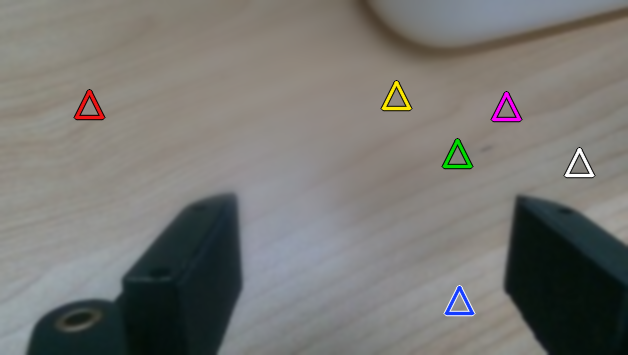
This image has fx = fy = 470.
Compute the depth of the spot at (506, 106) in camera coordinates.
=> 7.4 inches
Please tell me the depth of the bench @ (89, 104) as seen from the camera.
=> 6.8 inches
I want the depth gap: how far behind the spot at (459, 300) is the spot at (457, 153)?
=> 1.2 inches
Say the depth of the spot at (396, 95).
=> 7.3 inches
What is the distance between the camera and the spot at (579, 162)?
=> 6.8 inches
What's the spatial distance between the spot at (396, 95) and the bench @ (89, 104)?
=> 4.5 inches
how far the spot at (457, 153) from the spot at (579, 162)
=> 1.9 inches
